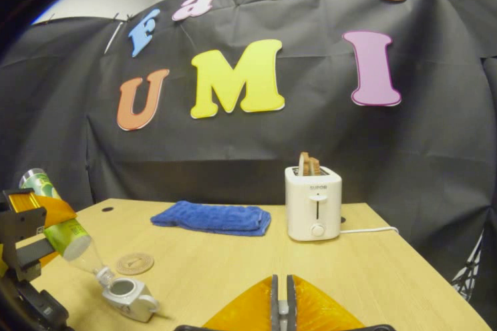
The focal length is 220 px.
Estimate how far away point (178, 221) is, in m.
0.603
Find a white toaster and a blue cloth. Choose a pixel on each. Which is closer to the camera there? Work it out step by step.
White toaster: at (313, 191), depth ≈ 46.0 cm
Blue cloth: at (218, 219), depth ≈ 61.4 cm
Depths: 46.0 < 61.4
Closer: white toaster
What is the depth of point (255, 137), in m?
0.681
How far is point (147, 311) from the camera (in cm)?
22.5
